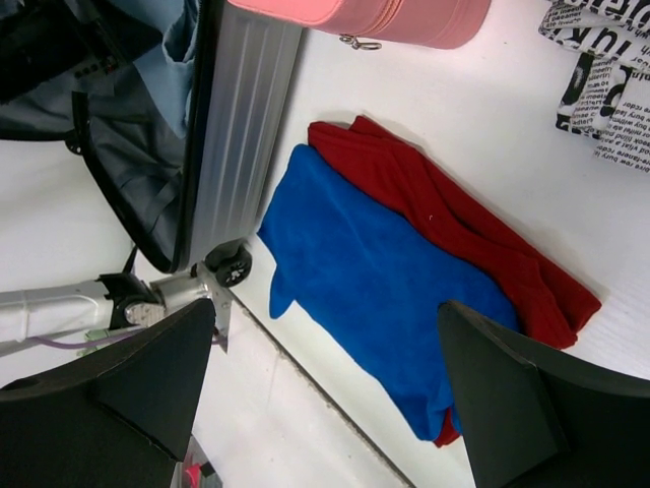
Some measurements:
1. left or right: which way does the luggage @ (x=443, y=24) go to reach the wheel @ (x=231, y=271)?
left
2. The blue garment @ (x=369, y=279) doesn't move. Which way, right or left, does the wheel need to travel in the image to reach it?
right
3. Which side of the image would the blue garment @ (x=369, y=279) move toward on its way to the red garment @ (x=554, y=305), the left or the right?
right
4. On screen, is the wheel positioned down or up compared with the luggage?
down
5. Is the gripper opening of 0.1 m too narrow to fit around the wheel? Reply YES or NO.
NO
